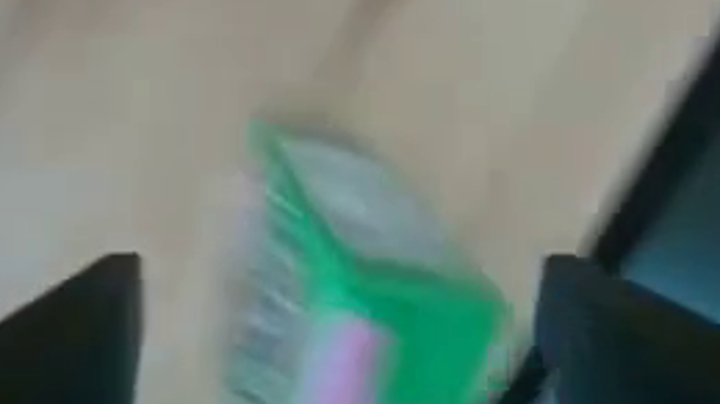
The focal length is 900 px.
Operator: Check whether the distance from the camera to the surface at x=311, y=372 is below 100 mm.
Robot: no
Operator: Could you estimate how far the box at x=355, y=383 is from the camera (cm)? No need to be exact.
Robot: 20 cm
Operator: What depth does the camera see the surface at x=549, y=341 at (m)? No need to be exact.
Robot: 0.11 m
